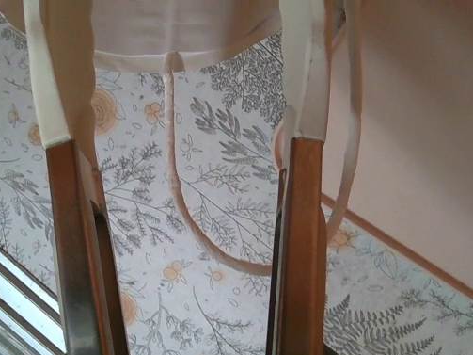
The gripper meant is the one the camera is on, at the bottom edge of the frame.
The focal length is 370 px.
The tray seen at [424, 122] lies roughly 0.278 m from the fingertips.
